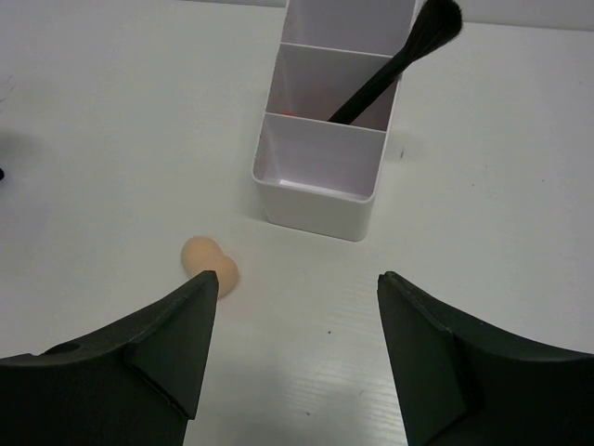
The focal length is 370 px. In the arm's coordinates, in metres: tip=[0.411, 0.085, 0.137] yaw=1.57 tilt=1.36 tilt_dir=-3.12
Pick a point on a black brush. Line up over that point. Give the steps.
Black brush: pixel (438, 23)
Going straight down, the gripper lands at: (316, 350)
Offset right in the picture ≈ 0.087 m
Offset up in the picture ≈ 0.164 m
Picture right, in the arm's axes = (cos(yaw), sin(yaw)) = (cos(1.57), sin(1.57)) = (0.001, 1.000)
Picture up, in the arm's axes = (-sin(yaw), cos(yaw)) = (-1.000, 0.001)
Move = offset right * picture right + offset up * picture up = 0.087 * (0.001, 1.000) + 0.164 * (-1.000, 0.001) = (-0.164, 0.087) m
Goal = tip + move = (0.411, 0.085) + (-0.164, 0.087) = (0.247, 0.172) m
Length of the move = sqrt((-0.164)^2 + 0.087^2) = 0.186 m
Lined up before moving (within 0.02 m)? 0.186 >= 0.02, so no
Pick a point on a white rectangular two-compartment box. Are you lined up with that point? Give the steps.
White rectangular two-compartment box: pixel (316, 169)
Going straight down, the gripper lands at: (316, 350)
Offset right in the picture ≈ 0.006 m
Offset up in the picture ≈ 0.144 m
Picture right, in the arm's axes = (cos(yaw), sin(yaw)) = (cos(1.57), sin(1.57)) = (0.001, 1.000)
Picture up, in the arm's axes = (-sin(yaw), cos(yaw)) = (-1.000, 0.001)
Move = offset right * picture right + offset up * picture up = 0.006 * (0.001, 1.000) + 0.144 * (-1.000, 0.001) = (-0.144, 0.006) m
Goal = tip + move = (0.411, 0.085) + (-0.144, 0.006) = (0.267, 0.091) m
Length of the move = sqrt((-0.144)^2 + 0.006^2) = 0.144 m
Lined up (within 0.02 m)? 0.144 >= 0.02, so no
